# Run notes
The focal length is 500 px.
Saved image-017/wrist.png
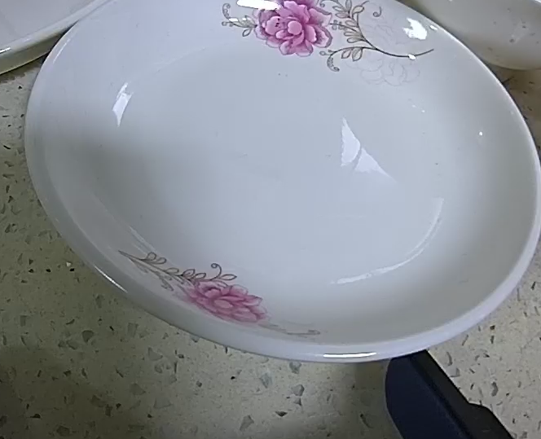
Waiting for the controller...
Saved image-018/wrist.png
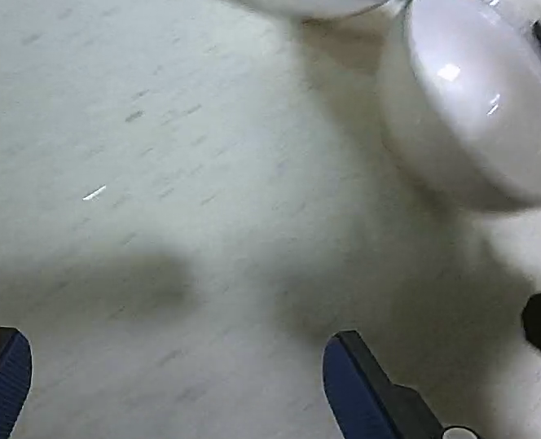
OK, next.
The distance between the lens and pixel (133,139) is 18 cm.
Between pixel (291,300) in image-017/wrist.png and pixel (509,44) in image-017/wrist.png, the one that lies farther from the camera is pixel (509,44) in image-017/wrist.png.
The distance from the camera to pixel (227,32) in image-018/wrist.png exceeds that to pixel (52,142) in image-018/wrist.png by 6 cm.
